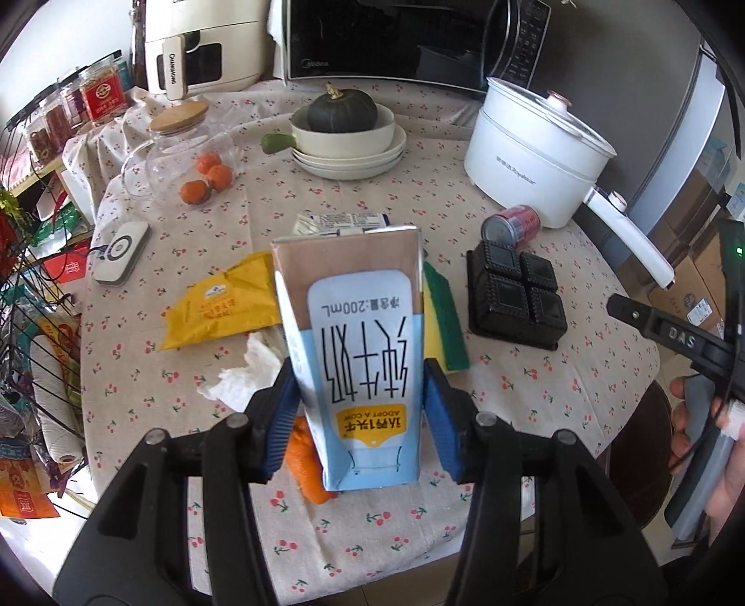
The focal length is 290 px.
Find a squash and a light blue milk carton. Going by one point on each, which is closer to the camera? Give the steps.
Squash: at (348, 110), depth ~ 32.3 cm
Light blue milk carton: at (350, 291), depth ~ 9.0 cm
Depths: 9.0 < 32.3
Closer to the camera: light blue milk carton
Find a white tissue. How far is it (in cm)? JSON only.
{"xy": [236, 388], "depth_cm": 17.5}
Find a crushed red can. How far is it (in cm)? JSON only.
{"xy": [516, 226], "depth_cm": 29.2}
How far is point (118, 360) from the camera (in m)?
0.206
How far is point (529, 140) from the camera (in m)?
0.286
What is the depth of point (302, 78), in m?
0.332
